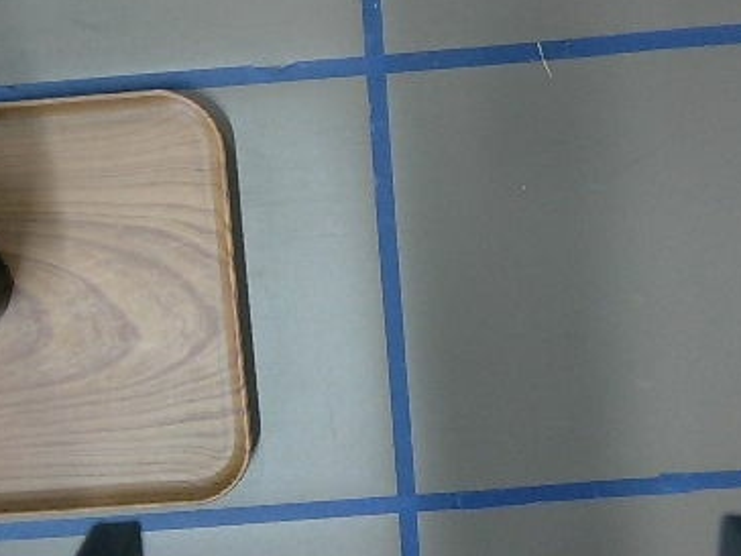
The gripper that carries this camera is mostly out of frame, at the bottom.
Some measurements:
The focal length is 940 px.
Relative to the jaws, the side-to-side position of the tray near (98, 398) is 6 inches to the left.
Projected onto the approach axis, the distance from the fingertips to the tray comes to 14 inches.
